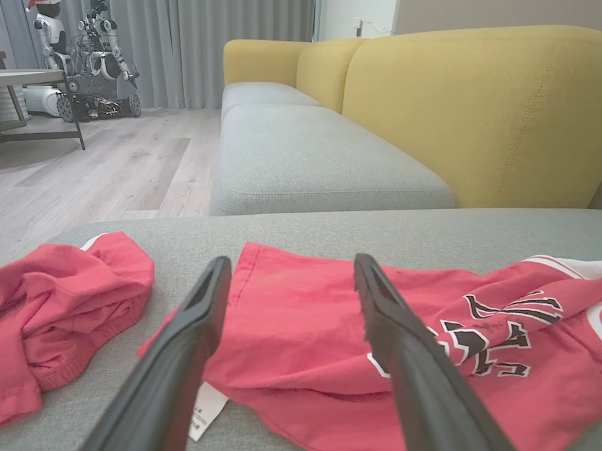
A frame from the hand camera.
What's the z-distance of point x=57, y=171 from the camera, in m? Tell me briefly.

Point x=57, y=171 has a depth from the camera of 1.59 metres.

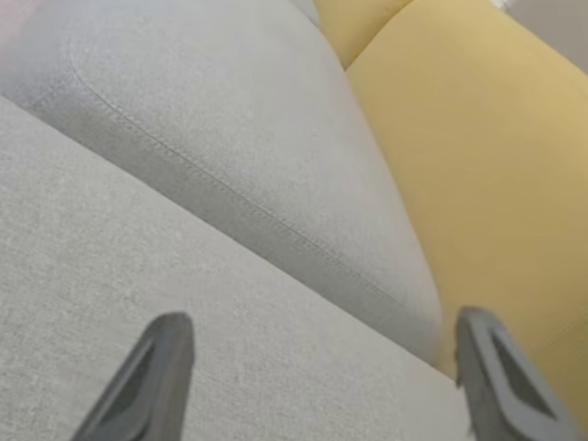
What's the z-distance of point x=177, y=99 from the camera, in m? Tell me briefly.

Point x=177, y=99 has a depth from the camera of 0.67 metres.

